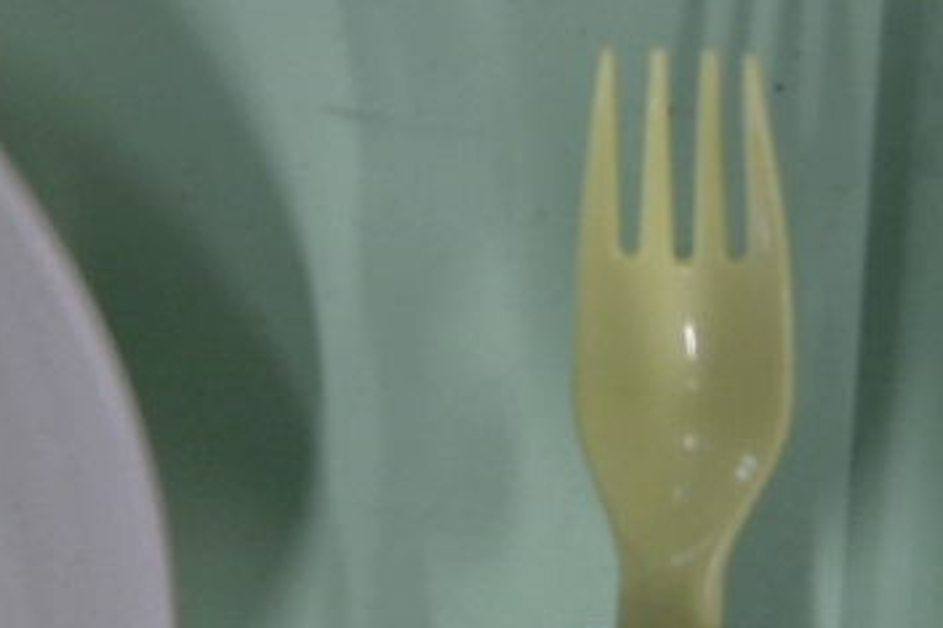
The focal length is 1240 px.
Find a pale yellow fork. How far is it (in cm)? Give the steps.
Position in the image: (685, 341)
Endpoints: (595, 478), (768, 478)
Size in pixels = 768 - 595 = 173 px
True size ≈ 2.1 cm
Distance = focal length × true size / size in pixels = 1240 × 2.1 / 173 = 15.1 cm
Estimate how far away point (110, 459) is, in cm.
15.4
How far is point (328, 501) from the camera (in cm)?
17.9
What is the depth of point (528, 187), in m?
0.169
